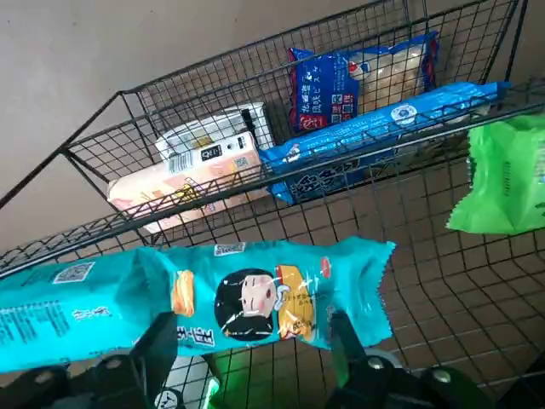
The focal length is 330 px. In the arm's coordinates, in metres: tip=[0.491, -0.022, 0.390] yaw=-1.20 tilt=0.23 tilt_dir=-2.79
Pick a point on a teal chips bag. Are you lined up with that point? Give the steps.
Teal chips bag: at (255, 296)
Going straight down, the gripper lands at: (255, 321)
Error right in the picture ≈ 0.002 m
Error up in the picture ≈ 0.019 m
Picture right, in the arm's axes = (cos(yaw), sin(yaw)) = (cos(-1.20), sin(-1.20)) = (0.362, -0.932)
Picture up, in the arm's axes = (-sin(yaw), cos(yaw)) = (0.932, 0.362)
Move = error right × picture right + error up × picture up = 0.002 × (0.362, -0.932) + 0.019 × (0.932, 0.362) = (0.018, 0.005) m
Target = tip + move = (0.491, -0.022) + (0.018, 0.005) = (0.509, -0.017) m
Length of the move = √(0.018² + 0.005²) = 0.019 m
Lined up (within 0.02 m)? 0.019 < 0.02, so yes
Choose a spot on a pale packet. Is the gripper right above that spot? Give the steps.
Pale packet: at (205, 166)
Going straight down, the gripper lands at: (255, 321)
Error right in the picture ≈ -0.057 m
Error up in the picture ≈ 0.033 m
Picture right, in the arm's axes = (cos(yaw), sin(yaw)) = (cos(-1.20), sin(-1.20)) = (0.362, -0.932)
Picture up, in the arm's axes = (-sin(yaw), cos(yaw)) = (0.932, 0.362)
Move = error right × picture right + error up × picture up = -0.057 × (0.362, -0.932) + 0.033 × (0.932, 0.362) = (0.010, 0.065) m
Target = tip + move = (0.491, -0.022) + (0.010, 0.065) = (0.501, 0.043) m
Length of the move = √(0.010² + 0.065²) = 0.066 m
Lined up (within 0.02 m)? 0.066 ≥ 0.02, so no
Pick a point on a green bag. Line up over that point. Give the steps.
Green bag: at (501, 179)
Going straight down, the gripper lands at: (255, 321)
Error right in the picture ≈ 0.106 m
Error up in the picture ≈ 0.066 m
Picture right, in the arm's axes = (cos(yaw), sin(yaw)) = (cos(-1.20), sin(-1.20)) = (0.362, -0.932)
Picture up, in the arm's axes = (-sin(yaw), cos(yaw)) = (0.932, 0.362)
Move = error right × picture right + error up × picture up = 0.106 × (0.362, -0.932) + 0.066 × (0.932, 0.362) = (0.100, -0.075) m
Target = tip + move = (0.491, -0.022) + (0.100, -0.075) = (0.591, -0.097) m
Length of the move = √(0.100² + (-0.075)²) = 0.125 m
Lined up before the move (within 0.02 m)? 0.125 ≥ 0.02, so no
